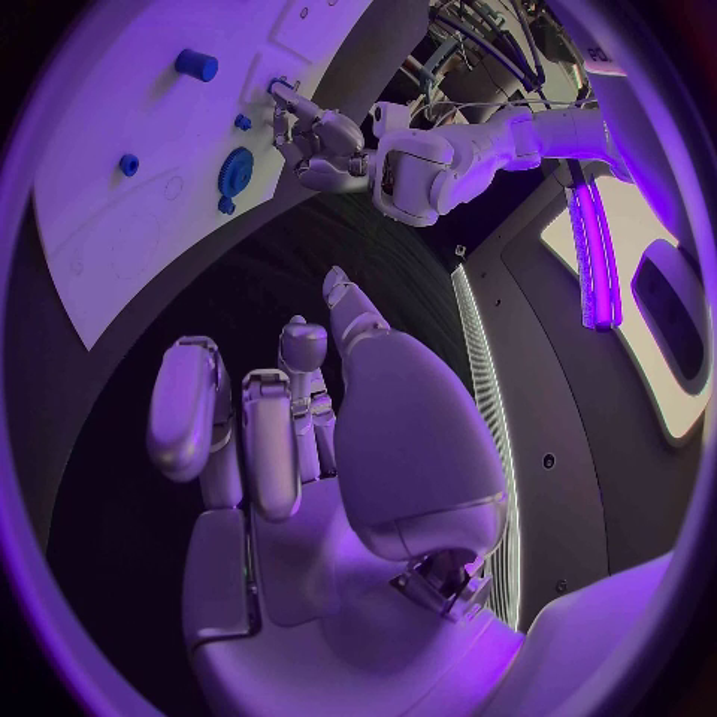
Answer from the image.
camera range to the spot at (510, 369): 1.33 m
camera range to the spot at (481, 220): 2.18 m
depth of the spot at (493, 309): 1.73 m
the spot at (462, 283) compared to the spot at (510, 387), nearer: the spot at (510, 387)
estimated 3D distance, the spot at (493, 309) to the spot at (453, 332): 0.50 m
